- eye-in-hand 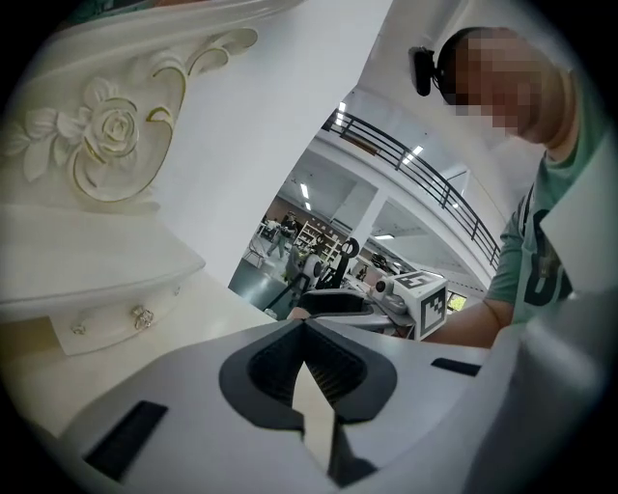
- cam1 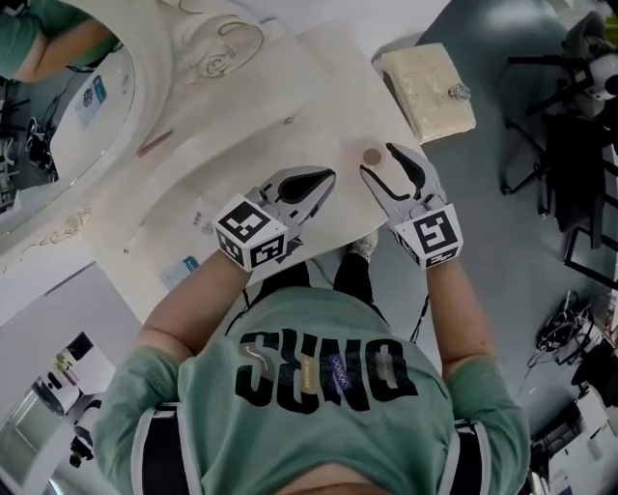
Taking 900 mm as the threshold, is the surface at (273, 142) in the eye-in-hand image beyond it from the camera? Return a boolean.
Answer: False
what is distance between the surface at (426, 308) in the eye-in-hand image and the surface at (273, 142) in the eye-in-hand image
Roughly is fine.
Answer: 542 mm
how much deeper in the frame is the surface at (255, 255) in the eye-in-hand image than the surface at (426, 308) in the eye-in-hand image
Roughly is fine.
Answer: 2391 mm
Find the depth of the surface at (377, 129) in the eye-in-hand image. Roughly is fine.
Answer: 2078 mm
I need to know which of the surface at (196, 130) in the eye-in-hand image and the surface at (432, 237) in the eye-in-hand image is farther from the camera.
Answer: The surface at (432, 237) in the eye-in-hand image
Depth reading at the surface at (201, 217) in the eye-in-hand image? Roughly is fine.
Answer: 293 mm
